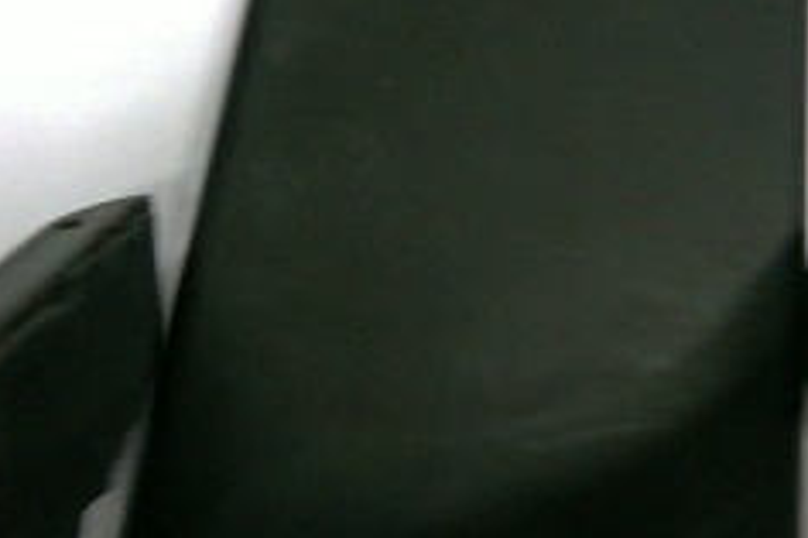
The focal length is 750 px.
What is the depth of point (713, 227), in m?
0.088
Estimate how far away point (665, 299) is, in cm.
8.7
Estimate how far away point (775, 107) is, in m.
0.091
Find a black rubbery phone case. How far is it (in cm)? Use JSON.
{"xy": [470, 436], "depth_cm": 8.4}
